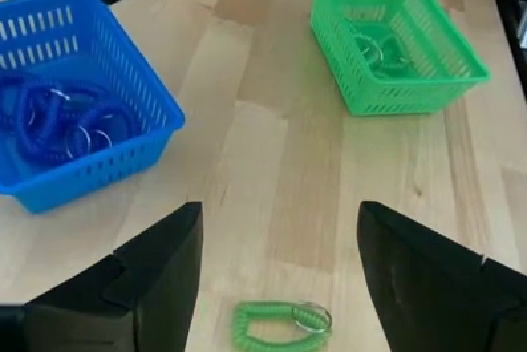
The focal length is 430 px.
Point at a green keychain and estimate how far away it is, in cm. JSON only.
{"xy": [309, 315], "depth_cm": 27.1}
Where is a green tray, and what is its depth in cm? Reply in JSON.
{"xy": [404, 63], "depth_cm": 43.6}
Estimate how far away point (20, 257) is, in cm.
26.7
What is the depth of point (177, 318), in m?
0.084
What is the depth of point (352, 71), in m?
0.371
